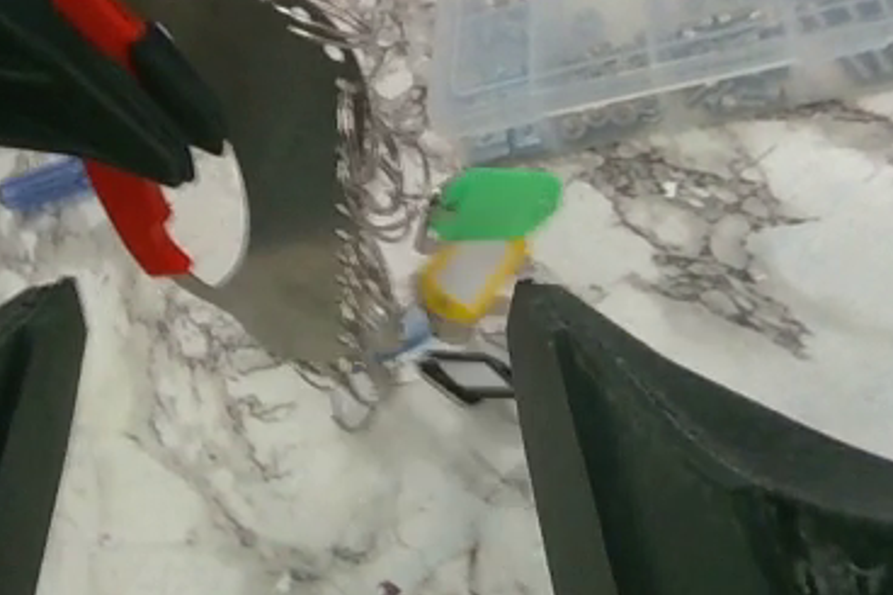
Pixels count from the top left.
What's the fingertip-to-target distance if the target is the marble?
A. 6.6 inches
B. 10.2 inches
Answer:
B.
